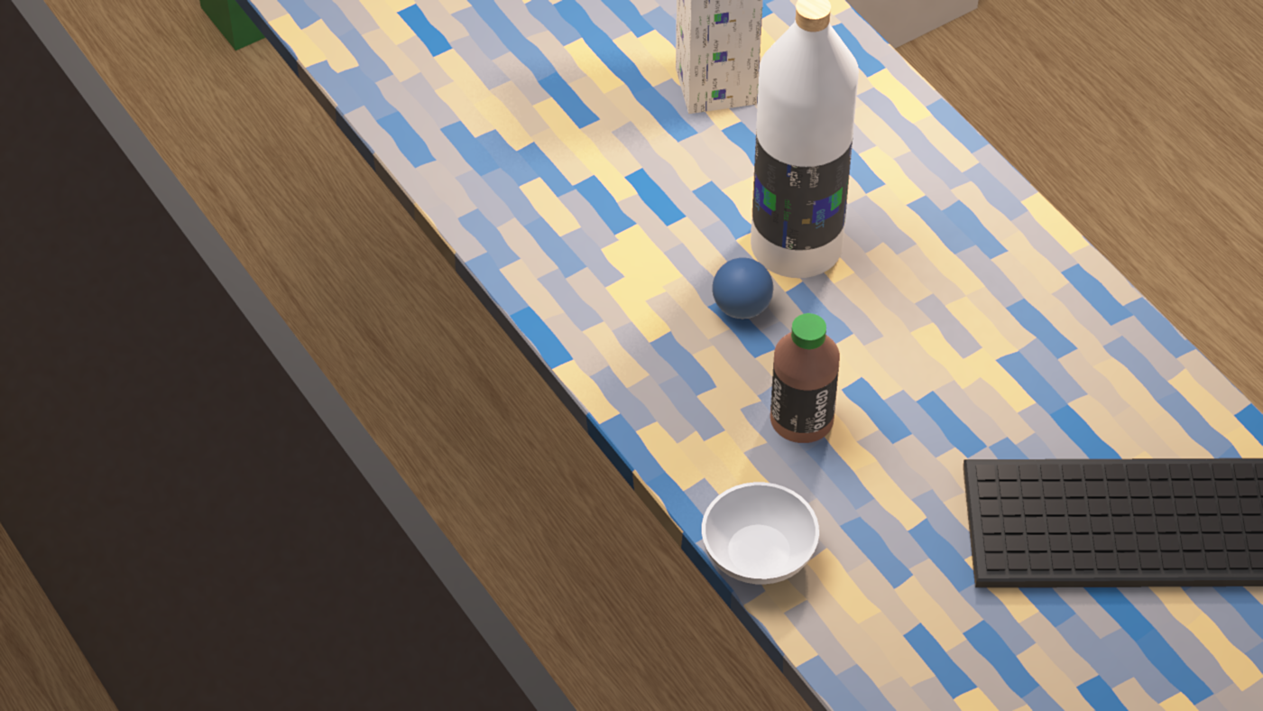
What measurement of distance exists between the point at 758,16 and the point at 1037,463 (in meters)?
0.521

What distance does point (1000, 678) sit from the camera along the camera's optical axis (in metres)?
2.314

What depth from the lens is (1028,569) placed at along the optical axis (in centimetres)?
236.5

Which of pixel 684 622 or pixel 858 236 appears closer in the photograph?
pixel 858 236

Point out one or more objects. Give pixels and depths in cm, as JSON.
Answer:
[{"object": "ball", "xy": [742, 288], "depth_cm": 251.5}, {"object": "keyboard", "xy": [1115, 522], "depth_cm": 239.2}]

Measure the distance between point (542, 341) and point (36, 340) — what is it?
0.496m

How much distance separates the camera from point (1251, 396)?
141.25 inches

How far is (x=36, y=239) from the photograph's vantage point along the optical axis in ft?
7.875

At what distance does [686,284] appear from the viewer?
258.3cm

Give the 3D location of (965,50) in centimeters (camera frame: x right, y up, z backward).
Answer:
(48.4, 44.1, -398.2)

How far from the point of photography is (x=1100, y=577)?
236.0 centimetres

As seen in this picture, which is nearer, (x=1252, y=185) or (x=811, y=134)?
(x=811, y=134)

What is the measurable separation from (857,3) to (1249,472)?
1560mm

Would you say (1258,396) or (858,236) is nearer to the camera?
(858,236)

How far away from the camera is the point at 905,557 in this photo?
7.842ft

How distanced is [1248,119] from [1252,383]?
47.7cm

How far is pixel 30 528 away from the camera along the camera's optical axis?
3250 mm

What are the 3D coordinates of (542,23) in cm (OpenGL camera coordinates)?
(-9.0, 33.7, -279.9)
